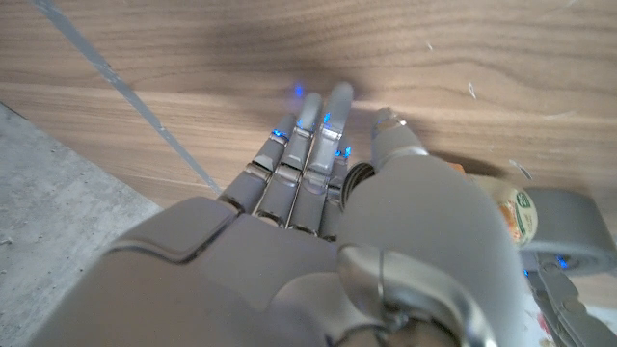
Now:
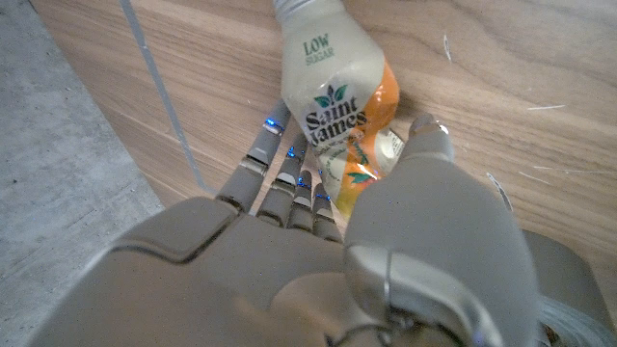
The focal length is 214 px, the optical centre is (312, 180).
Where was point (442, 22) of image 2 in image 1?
[466, 75]
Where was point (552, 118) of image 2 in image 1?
[564, 120]
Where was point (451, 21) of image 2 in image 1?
[475, 73]
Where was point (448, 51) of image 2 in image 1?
[473, 92]
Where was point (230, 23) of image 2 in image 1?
[255, 100]
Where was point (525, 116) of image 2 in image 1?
[542, 122]
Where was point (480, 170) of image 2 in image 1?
[504, 160]
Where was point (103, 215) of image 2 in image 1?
hidden
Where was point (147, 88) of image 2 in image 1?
[168, 155]
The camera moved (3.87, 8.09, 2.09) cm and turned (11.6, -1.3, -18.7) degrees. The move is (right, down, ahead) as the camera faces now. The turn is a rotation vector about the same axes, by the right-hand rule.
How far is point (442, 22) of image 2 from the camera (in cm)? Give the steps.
Match in image 1: (466, 75)
Lens distortion: small, but non-square pixels can throw off triangulation
Depth ≈ 11.7 cm
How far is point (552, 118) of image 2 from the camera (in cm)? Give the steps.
Match in image 1: (564, 120)
Lens distortion: small
Without the rotation = (564, 120) rotated by (-11.6, 1.3, 18.7) degrees = (576, 249)
Parallax in y = 249 - 118 = 131 px
Pixels from centre = 249 - 180 = 69 px
Depth = (focal length * move down - pixels from centre * move ahead) / parallax = (214 * 8.09 - 69 * 2.09) / 131 = (1731.26 - 144.21) / 131 = 1587.05 / 131 = 12.1 cm
